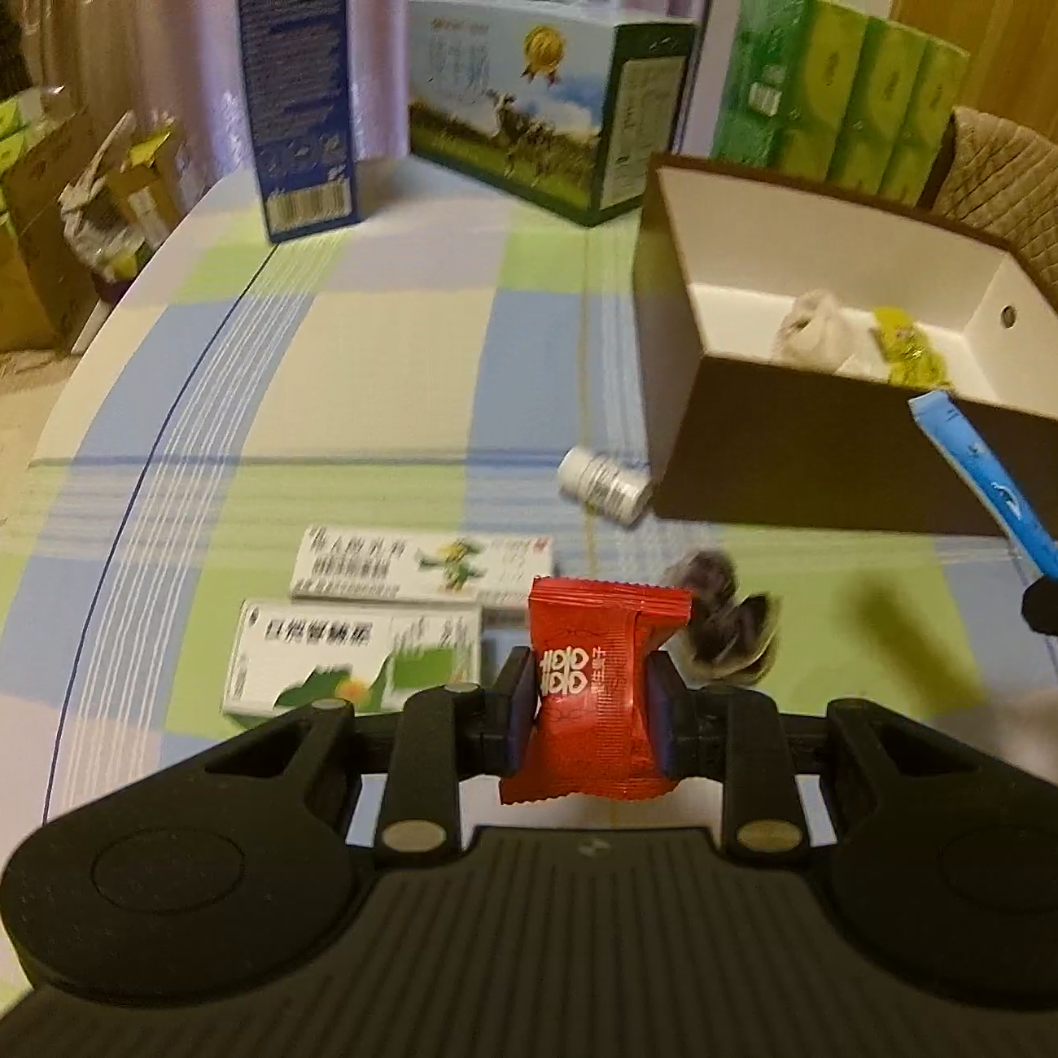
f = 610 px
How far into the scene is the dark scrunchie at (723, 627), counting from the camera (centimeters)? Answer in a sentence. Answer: The z-distance from the camera to the dark scrunchie at (723, 627) is 26.7cm.
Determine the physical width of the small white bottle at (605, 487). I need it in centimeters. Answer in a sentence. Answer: For the small white bottle at (605, 487), the width is 3.0cm.
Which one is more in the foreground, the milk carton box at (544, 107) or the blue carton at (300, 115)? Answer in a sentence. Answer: Of the milk carton box at (544, 107) and the blue carton at (300, 115), the one in front from the camera's view is the blue carton.
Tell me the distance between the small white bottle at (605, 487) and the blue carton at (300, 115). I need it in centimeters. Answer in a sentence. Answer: The straight-line distance between the small white bottle at (605, 487) and the blue carton at (300, 115) is 40.8cm.
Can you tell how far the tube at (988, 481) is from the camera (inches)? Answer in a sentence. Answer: The range from the camera to the tube at (988, 481) is 6.9in.
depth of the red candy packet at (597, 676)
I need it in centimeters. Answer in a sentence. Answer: The camera is separated from the red candy packet at (597, 676) by 14.0cm.
